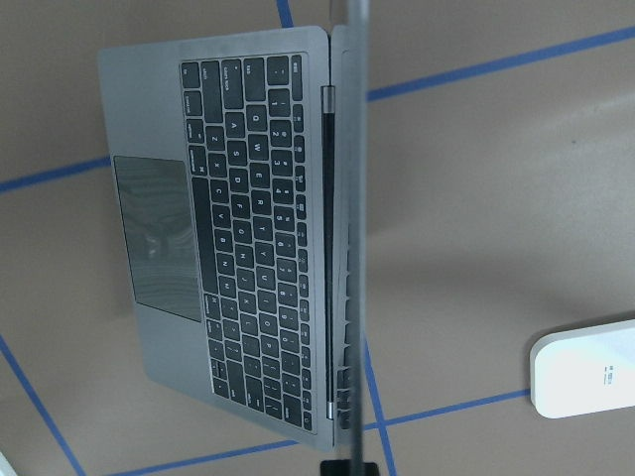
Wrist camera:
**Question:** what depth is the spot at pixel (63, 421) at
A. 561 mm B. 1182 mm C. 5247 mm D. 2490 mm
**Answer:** A. 561 mm

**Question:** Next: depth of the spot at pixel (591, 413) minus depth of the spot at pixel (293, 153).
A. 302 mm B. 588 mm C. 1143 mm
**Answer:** A. 302 mm

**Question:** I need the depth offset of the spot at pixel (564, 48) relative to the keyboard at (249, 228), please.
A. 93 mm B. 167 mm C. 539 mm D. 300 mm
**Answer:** A. 93 mm

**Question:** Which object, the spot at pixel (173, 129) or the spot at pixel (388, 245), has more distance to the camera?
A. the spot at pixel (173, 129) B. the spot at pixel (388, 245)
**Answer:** B. the spot at pixel (388, 245)

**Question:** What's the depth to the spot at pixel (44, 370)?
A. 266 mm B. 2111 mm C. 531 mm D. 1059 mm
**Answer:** C. 531 mm

